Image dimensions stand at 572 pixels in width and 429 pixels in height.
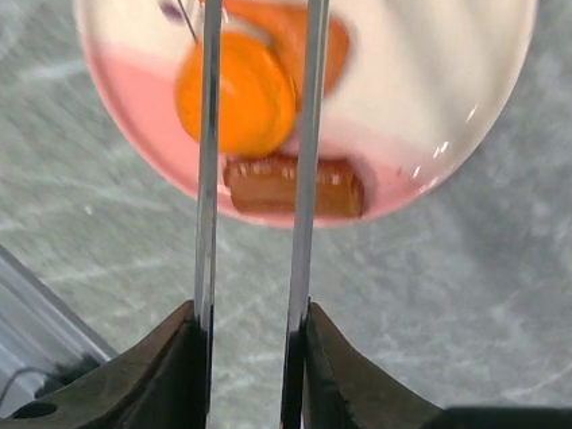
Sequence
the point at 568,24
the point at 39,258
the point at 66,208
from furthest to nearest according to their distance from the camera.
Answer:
the point at 39,258 > the point at 66,208 > the point at 568,24

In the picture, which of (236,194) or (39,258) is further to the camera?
(39,258)

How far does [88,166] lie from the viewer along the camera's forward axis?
312mm

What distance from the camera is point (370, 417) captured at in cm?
7.0

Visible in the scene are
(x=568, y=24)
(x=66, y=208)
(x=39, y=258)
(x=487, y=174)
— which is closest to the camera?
(x=568, y=24)

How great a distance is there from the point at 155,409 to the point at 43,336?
1.134 ft

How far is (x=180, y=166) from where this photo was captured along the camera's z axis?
0.965 feet

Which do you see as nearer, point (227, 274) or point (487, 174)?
point (487, 174)

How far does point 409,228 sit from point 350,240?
0.114ft

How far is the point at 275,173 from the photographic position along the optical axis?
10.92 inches

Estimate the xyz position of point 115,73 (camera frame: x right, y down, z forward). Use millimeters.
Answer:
(-88, -72, 274)

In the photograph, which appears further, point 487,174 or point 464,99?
point 487,174

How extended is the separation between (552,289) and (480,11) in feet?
0.549

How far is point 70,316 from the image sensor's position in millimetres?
371

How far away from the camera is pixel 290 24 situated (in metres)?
0.238

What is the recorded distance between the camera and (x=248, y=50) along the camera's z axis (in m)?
0.239

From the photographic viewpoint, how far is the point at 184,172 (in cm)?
29.5

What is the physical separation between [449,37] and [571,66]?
0.061 metres

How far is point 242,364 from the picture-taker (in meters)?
0.372

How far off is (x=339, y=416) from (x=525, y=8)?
0.221 m

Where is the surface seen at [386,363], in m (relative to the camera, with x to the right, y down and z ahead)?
(0.068, 0.101, 0.355)

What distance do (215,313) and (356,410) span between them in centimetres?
28.7

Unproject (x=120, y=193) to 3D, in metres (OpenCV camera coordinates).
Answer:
(-0.100, -0.012, 0.318)
